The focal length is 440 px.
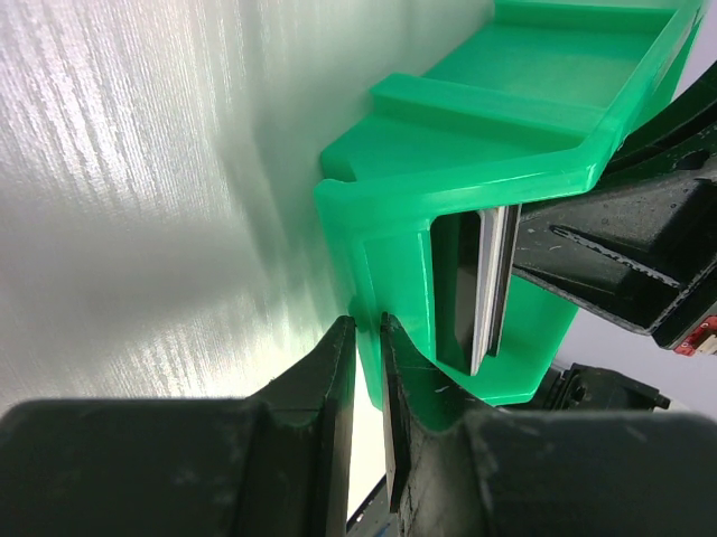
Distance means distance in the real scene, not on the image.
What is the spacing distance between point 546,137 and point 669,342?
100 mm

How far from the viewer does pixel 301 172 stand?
0.137 metres

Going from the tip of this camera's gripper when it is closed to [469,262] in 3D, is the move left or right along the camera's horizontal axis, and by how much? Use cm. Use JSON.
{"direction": "right", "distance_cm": 3.2}

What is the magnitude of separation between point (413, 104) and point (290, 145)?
41mm

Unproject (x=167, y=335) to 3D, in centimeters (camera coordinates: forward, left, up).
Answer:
(11.8, 5.3, -1.8)

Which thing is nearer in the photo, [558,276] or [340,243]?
[340,243]

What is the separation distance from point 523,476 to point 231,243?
0.355 feet

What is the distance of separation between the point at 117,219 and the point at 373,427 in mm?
215

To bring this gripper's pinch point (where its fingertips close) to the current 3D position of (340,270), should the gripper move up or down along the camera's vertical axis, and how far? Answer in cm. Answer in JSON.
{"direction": "up", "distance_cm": 1.9}

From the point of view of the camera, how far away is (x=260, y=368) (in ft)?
0.515

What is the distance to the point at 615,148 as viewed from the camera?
4.43 inches

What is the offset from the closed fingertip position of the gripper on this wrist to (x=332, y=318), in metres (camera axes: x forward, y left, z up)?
(0.034, 0.014, -0.001)

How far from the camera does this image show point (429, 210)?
11.1 cm

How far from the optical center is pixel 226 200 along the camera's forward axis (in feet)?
0.386

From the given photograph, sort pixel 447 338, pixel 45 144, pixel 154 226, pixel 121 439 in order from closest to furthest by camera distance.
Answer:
pixel 121 439 → pixel 45 144 → pixel 154 226 → pixel 447 338

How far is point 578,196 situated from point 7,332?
0.536ft

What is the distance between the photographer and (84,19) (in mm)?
77

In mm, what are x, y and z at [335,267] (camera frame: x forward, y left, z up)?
(136, 9, 0)

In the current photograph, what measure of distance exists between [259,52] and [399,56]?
63 mm

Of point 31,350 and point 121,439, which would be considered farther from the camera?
point 31,350

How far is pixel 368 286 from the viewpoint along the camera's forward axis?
0.135 meters

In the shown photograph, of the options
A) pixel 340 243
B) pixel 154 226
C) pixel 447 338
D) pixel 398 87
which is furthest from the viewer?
pixel 447 338

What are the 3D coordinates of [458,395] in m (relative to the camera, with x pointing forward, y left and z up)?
(0.080, -0.017, -0.023)

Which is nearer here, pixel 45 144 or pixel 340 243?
pixel 45 144

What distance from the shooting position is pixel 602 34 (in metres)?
0.166

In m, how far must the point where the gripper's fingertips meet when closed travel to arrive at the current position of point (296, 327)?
0.031

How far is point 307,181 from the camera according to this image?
14.0cm
